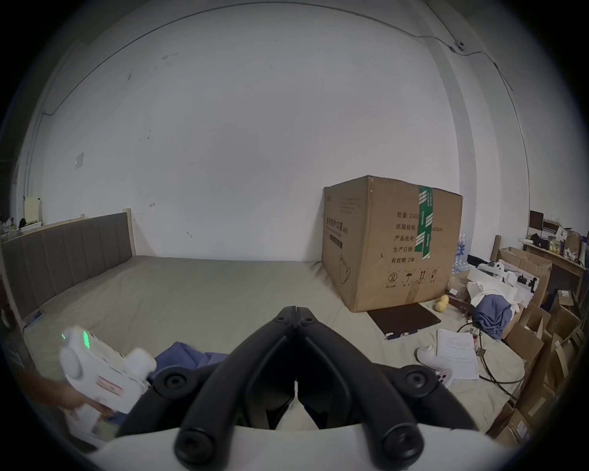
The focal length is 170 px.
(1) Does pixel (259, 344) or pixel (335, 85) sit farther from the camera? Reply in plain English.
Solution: Farther: pixel (335, 85)
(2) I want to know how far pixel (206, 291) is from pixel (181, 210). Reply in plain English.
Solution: Around 67.7 centimetres, point to point.
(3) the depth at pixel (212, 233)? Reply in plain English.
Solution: Estimated at 109.7 centimetres.
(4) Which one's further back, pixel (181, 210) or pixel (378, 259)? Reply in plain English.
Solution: It's pixel (181, 210).
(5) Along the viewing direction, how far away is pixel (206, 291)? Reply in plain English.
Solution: 68.8 centimetres or so.
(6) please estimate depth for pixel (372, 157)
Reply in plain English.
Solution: It's roughly 107.3 centimetres from the lens.
